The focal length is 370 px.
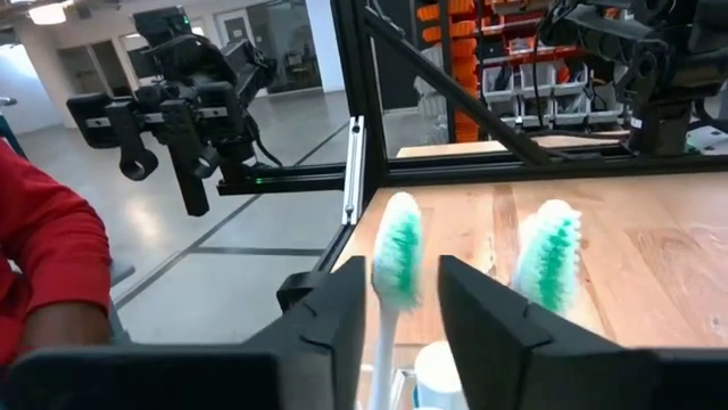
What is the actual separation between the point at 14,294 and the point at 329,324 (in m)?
0.606

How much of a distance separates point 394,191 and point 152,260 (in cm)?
216.9

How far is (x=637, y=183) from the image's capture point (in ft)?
1.392

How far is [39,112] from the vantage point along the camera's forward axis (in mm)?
4666

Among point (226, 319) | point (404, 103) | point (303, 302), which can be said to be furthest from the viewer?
point (404, 103)

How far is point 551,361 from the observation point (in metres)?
0.053

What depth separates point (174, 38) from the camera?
0.429 metres

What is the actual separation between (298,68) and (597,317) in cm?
541.5

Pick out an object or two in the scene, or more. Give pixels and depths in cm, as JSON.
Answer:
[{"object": "green-bristled toothbrush", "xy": [397, 264], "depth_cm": 11.7}]

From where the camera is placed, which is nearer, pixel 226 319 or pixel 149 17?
pixel 149 17

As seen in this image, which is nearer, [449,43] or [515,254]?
[515,254]

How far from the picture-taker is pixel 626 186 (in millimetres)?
426

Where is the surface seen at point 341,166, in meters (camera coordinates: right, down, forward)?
(-0.038, -0.064, 0.589)

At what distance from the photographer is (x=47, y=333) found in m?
0.418

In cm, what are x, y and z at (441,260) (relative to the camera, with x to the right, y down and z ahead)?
(2.2, 1.5, 10.4)

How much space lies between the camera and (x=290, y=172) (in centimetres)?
61.3

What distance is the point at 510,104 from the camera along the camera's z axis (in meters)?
1.967

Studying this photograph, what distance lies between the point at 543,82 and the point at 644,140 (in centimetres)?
165.8
